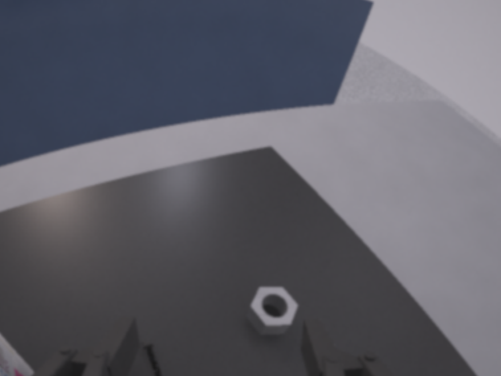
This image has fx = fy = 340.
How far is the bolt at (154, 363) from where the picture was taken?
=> 15.6 cm
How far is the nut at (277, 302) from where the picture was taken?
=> 20.3 cm
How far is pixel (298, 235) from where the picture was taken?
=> 26.0 cm
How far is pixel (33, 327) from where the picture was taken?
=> 15.5 cm
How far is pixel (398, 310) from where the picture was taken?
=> 22.5 cm
